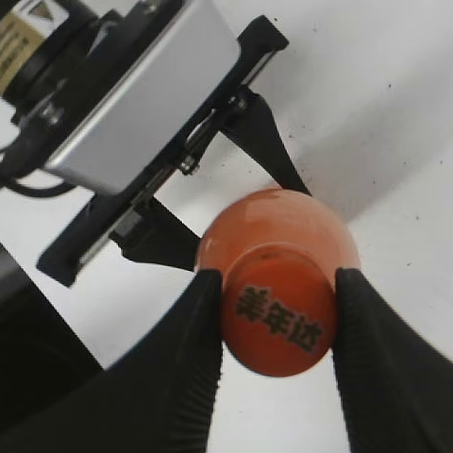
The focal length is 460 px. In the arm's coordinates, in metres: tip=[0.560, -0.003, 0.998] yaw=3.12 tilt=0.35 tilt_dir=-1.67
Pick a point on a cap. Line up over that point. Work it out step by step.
Cap: at (277, 320)
Going straight down, the gripper lands at: (279, 306)
Gap right in the picture ≈ 0.000 m
Gap up in the picture ≈ 0.000 m
Picture right, in the arm's axes = (cos(yaw), sin(yaw)) = (cos(3.12), sin(3.12)) = (-1.000, 0.022)
Picture up, in the arm's axes = (-sin(yaw), cos(yaw)) = (-0.022, -1.000)
Move = gap right × picture right + gap up × picture up = 0.000 × (-1.000, 0.022) + 0.000 × (-0.022, -1.000) = (0.000, 0.000) m
Target = tip + move = (0.560, -0.003) + (0.000, 0.000) = (0.560, -0.003) m
Length of the move = √(0.000² + 0.000²) = 0.000 m
Lined up to begin with (within 0.02 m)? 0.000 < 0.02, so yes
